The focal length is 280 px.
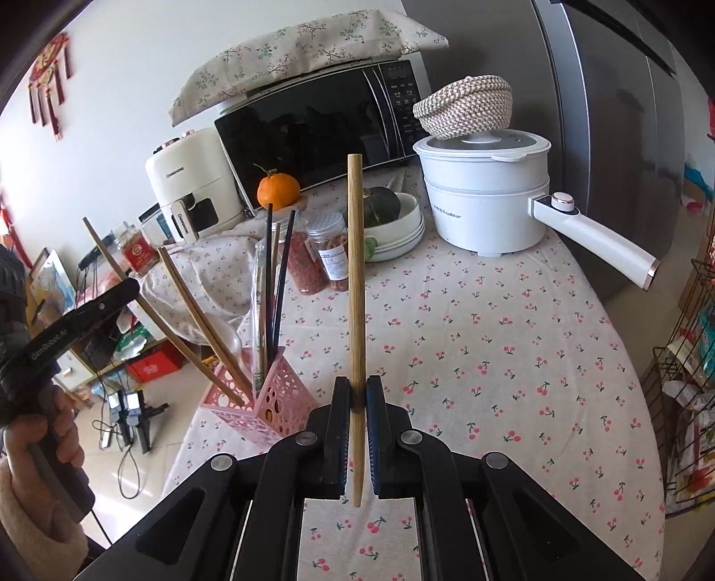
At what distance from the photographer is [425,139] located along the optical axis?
1.352 ft

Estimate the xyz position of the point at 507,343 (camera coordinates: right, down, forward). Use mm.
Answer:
(177, 34, 294)

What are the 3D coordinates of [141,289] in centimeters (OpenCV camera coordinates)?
(-62.5, -7.2, 60.5)

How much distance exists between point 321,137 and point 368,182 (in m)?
0.167

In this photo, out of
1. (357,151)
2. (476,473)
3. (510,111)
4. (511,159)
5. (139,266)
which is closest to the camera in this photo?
(476,473)

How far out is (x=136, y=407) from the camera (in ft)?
2.221

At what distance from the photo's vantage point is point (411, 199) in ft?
1.546

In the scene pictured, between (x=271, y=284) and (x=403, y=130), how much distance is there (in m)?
0.508

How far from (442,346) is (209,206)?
62.3cm

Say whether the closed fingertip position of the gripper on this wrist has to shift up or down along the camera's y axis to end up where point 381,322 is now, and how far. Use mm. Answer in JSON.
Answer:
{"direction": "up", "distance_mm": 26}

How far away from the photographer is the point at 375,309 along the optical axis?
40.1 cm

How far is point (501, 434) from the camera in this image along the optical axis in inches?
8.74

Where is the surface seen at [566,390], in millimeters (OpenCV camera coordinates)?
(219, 81, 224)

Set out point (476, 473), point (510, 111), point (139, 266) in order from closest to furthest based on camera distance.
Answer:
point (476, 473), point (510, 111), point (139, 266)

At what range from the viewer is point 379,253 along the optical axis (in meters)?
0.449

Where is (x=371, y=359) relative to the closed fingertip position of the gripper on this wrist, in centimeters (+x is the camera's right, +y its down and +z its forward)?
(1.3, 2.0, 21.1)

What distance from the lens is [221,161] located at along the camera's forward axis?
0.558 metres

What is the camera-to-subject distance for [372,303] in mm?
414

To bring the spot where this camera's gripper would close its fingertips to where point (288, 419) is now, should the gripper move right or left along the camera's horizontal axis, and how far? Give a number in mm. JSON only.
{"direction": "left", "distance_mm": 71}

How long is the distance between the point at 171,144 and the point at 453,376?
0.756 metres

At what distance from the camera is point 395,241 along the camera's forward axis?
0.439 m

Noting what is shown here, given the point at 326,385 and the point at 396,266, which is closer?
the point at 326,385

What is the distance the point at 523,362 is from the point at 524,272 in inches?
6.59

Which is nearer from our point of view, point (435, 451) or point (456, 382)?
point (435, 451)

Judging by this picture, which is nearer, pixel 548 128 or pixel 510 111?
pixel 510 111

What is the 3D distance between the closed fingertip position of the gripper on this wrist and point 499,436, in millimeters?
181

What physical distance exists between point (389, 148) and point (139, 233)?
28.55 inches
